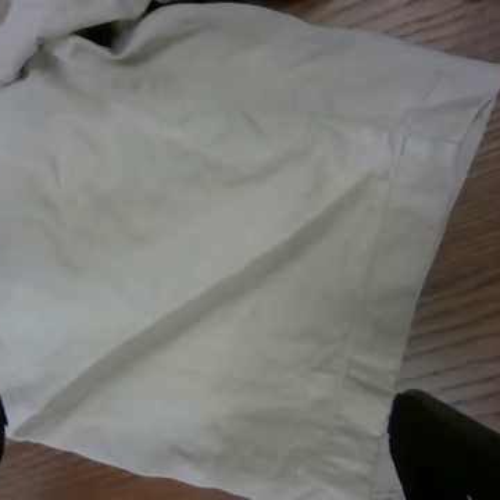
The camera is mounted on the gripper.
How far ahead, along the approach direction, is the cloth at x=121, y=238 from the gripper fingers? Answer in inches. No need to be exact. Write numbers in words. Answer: Eight inches
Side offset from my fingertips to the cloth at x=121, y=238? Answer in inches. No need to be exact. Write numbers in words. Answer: Left by two inches
